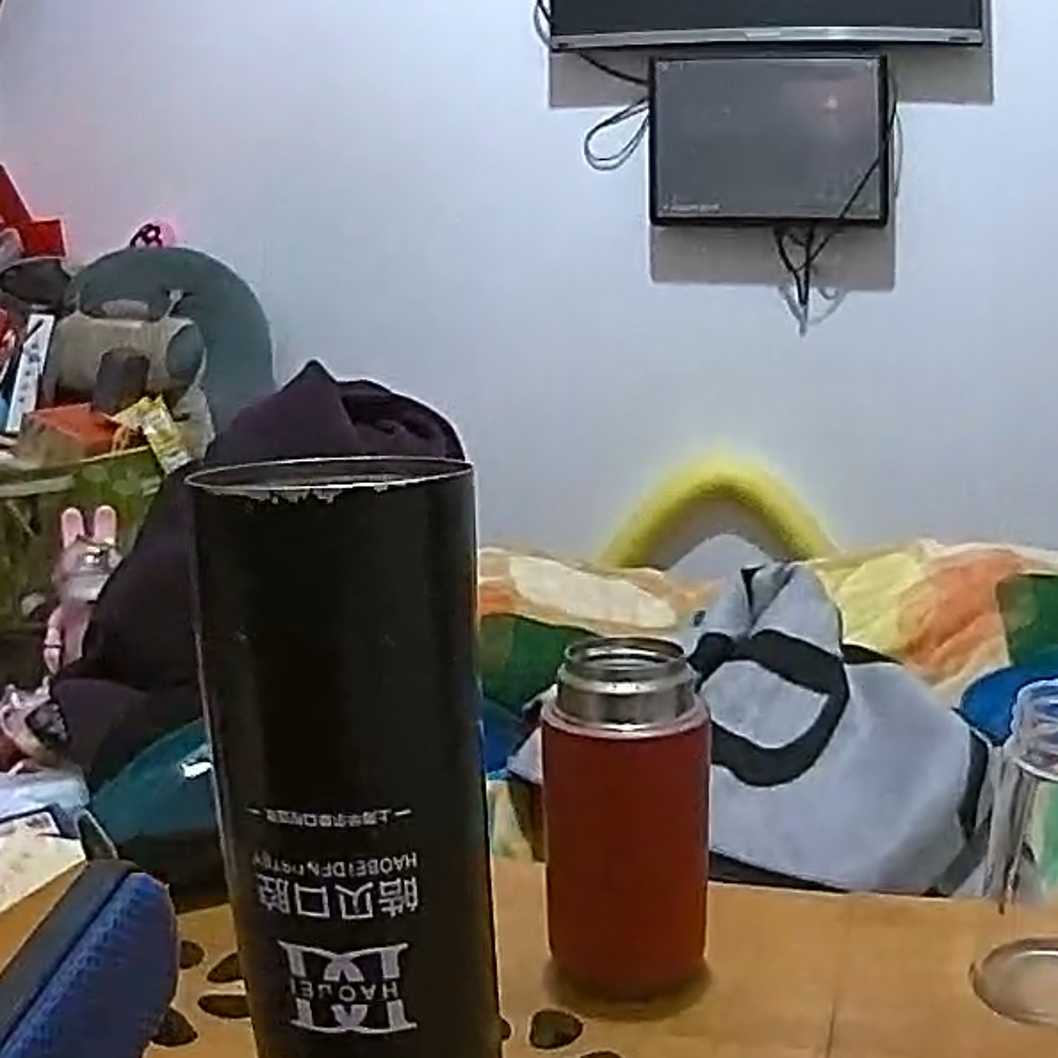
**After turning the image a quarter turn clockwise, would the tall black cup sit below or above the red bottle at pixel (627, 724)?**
Above

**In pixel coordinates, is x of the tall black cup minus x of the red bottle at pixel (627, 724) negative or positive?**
Negative

